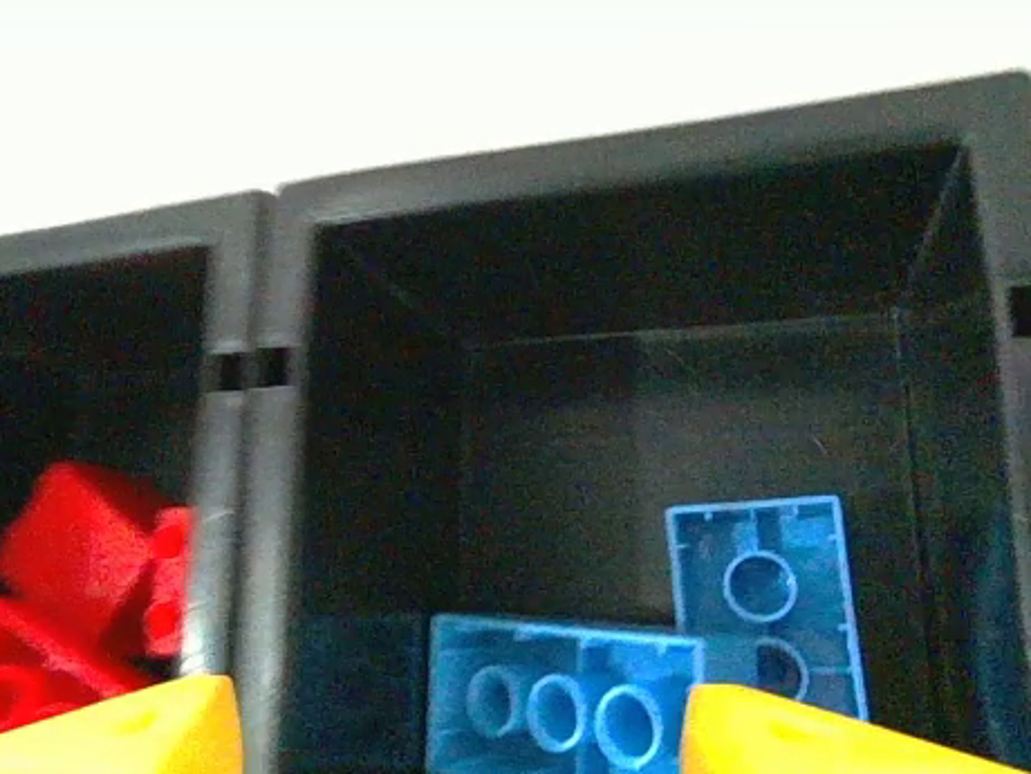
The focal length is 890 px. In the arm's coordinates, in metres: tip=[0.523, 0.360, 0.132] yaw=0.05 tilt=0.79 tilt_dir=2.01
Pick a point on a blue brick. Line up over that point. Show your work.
Blue brick: pixel (550, 714)
Going straight down, the gripper lands at: (602, 698)
Error right in the image: about -0.013 m
Error up in the image: about -0.003 m
Image right, in the arm's axes = (cos(yaw), sin(yaw)) = (cos(0.05), sin(0.05)) = (0.999, 0.050)
Image up, in the arm's axes = (-sin(yaw), cos(yaw)) = (-0.050, 0.999)
Move = error right * image right + error up * image up = -0.013 * (0.999, 0.050) + (-0.003) * (-0.050, 0.999) = (-0.013, -0.004) m
New position = tip + move = (0.523, 0.360) + (-0.013, -0.004) = (0.510, 0.356) m
Length of the move = sqrt((-0.013)^2 + (-0.004)^2) = 0.014 m
Lined up before moving (within 0.02 m)? 0.014 < 0.02, so yes
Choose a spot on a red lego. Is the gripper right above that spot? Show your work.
Red lego: pixel (77, 553)
Going straight down, the gripper lands at: (602, 698)
Error right in the image: about -0.128 m
Error up in the image: about 0.029 m
Image right, in the arm's axes = (cos(yaw), sin(yaw)) = (cos(0.05), sin(0.05)) = (0.999, 0.050)
Image up, in the arm's axes = (-sin(yaw), cos(yaw)) = (-0.050, 0.999)
Move = error right * image right + error up * image up = -0.128 * (0.999, 0.050) + 0.029 * (-0.050, 0.999) = (-0.129, 0.023) m
New position = tip + move = (0.523, 0.360) + (-0.129, 0.023) = (0.394, 0.383) m
Length of the move = sqrt((-0.129)^2 + 0.023^2) = 0.131 m
Lined up (within 0.02 m)? 0.131 >= 0.02, so no
